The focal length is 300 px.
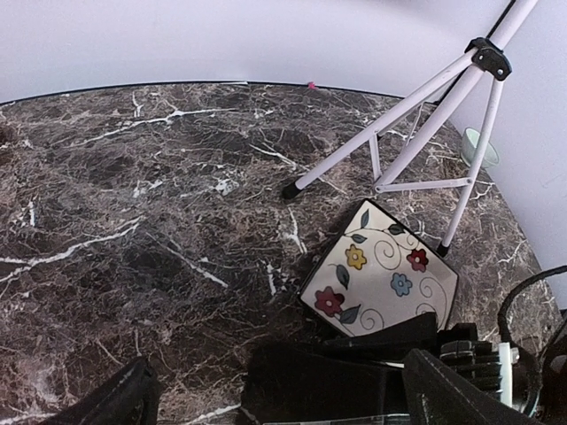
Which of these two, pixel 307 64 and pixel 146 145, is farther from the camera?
pixel 307 64

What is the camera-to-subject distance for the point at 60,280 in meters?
0.28

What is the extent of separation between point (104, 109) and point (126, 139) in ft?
0.28

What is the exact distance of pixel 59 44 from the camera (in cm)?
36.2

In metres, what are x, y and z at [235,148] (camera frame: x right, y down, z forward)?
(-0.062, -0.099, 0.453)

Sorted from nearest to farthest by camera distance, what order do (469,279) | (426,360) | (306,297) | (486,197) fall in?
(426,360), (306,297), (469,279), (486,197)

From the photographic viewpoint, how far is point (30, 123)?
1.203ft

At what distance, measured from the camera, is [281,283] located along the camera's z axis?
0.36m

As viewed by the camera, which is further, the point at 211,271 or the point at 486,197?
the point at 486,197

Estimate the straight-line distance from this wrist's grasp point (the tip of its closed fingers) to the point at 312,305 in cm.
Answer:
24.9

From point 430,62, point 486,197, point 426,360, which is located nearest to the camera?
point 426,360

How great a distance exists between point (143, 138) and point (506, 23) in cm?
49.5

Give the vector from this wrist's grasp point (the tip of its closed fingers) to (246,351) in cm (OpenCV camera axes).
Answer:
(-3.4, 9.4, 20.9)

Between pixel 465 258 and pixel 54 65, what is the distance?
0.81m

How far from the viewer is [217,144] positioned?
0.45 metres

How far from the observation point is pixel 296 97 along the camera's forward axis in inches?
22.66

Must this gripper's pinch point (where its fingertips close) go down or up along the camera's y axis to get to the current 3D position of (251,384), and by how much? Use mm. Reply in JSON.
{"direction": "down", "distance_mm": 116}

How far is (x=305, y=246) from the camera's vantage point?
395mm

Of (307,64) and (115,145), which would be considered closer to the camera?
(115,145)

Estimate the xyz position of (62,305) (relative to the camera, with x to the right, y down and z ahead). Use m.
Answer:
(-0.232, 0.099, 0.264)

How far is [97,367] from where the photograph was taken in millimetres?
244

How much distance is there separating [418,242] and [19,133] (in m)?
0.66

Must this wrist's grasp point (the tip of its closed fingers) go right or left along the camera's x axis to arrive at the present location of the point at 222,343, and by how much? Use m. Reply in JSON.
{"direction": "left", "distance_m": 0.059}

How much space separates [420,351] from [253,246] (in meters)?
0.30

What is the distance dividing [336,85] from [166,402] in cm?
69.6

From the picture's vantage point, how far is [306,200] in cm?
43.8

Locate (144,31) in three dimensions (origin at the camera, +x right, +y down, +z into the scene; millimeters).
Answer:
(-219, -305, 413)
